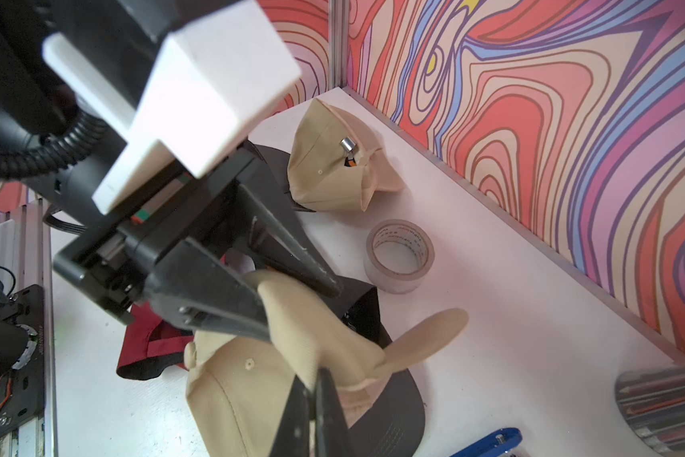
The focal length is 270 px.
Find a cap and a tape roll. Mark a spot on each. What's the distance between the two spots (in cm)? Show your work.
Cap: pixel (335, 176), depth: about 42.0 cm
Tape roll: pixel (399, 232), depth: about 43.7 cm
Gap in the image plane: about 13.3 cm
Depth gap = 43.7 - 42.0 = 1.7 cm
Total distance = sqrt(gap in the image plane^2 + depth gap^2) = sqrt(13.3^2 + 1.7^2) = 13.4 cm
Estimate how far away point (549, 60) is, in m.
0.358
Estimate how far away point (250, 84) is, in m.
0.069
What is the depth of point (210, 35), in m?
0.063
